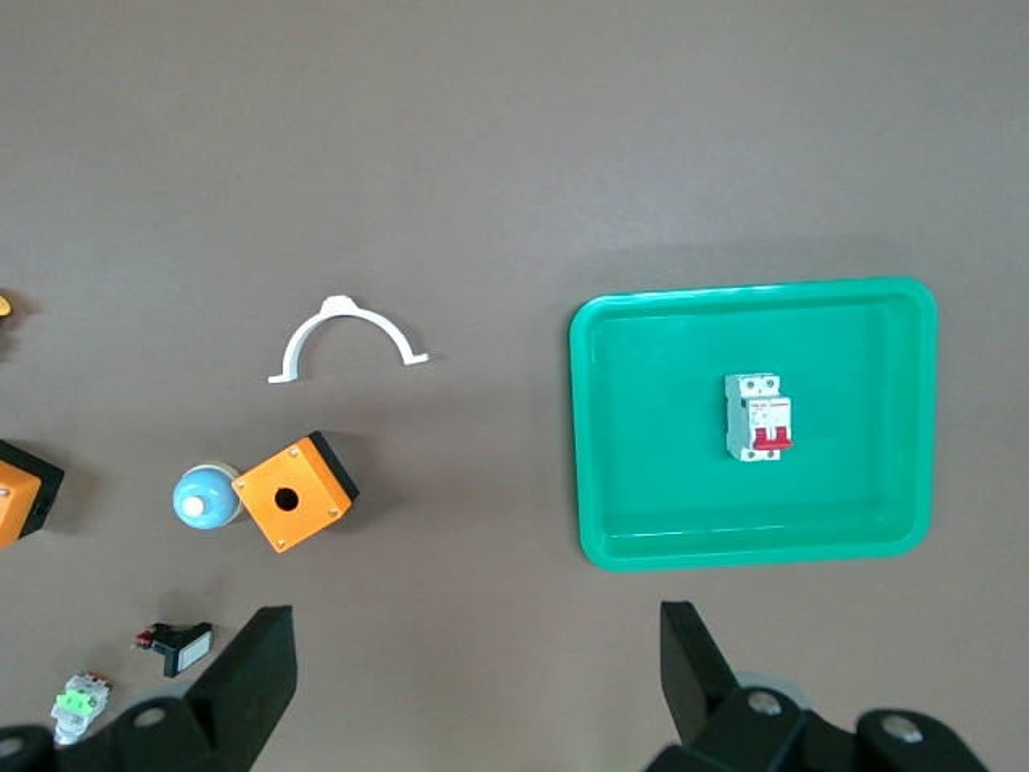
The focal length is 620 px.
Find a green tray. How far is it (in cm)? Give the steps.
Pixel: (666, 499)
Endpoints: (576, 436), (933, 413)
Apparent size = √((933 − 576)² + (436 − 413)²) = 358 px
True size ≈ 33.2 cm
Depth = focal length × true size ÷ apparent size = 620 × 33.2 ÷ 358 = 57.5 cm
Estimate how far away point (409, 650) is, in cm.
64.3
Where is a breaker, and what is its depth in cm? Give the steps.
Pixel: (759, 435)
Endpoints: (757, 373), (760, 460)
Apparent size = √((760 − 757)² + (460 − 373)²) = 87 px
True size ≈ 7.7 cm
Depth = focal length × true size ÷ apparent size = 620 × 7.7 ÷ 87 = 54.9 cm
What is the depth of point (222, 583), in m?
0.635
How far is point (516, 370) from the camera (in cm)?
59.9
